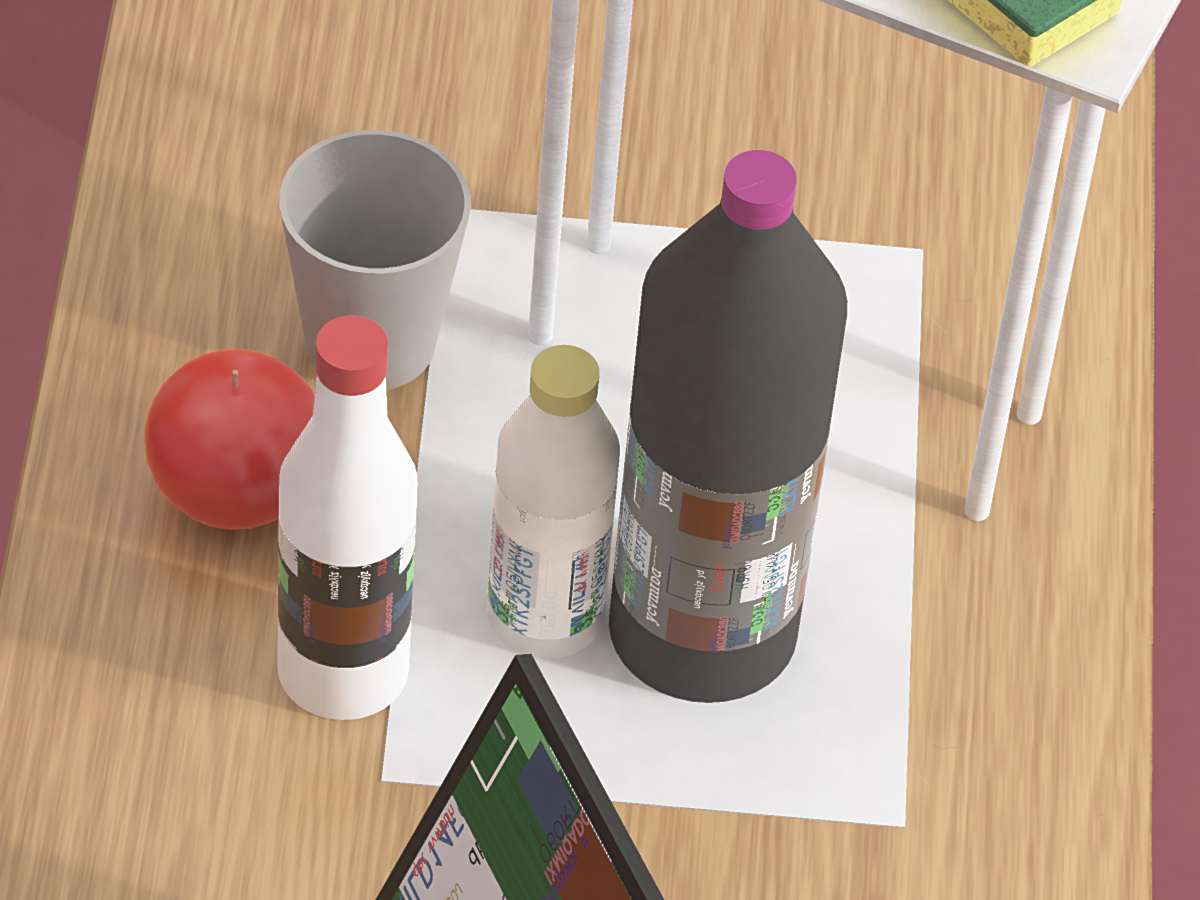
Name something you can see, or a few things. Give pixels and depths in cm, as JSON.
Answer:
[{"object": "cup", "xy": [376, 225], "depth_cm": 228.0}]

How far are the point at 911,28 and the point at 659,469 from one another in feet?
0.719

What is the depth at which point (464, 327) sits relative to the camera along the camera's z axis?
230.3cm

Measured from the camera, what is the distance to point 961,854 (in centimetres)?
213.0

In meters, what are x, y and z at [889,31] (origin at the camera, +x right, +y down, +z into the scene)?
(0.149, -0.215, 2.446)

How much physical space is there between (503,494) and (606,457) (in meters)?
0.052

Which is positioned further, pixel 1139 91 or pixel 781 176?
pixel 1139 91

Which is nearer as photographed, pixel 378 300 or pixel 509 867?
pixel 509 867

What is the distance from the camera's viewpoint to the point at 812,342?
1.995 m

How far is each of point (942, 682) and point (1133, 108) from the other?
383 mm

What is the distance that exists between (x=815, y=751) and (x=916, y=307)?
273mm

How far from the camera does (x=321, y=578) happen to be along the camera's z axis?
2074 millimetres

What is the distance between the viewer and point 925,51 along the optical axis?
2438mm

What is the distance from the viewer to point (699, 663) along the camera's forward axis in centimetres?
214.9

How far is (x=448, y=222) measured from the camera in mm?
2248

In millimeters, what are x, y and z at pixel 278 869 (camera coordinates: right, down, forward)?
(-142, 186, 2103)

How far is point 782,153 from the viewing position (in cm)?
238.8

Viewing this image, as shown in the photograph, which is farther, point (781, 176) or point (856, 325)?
point (856, 325)
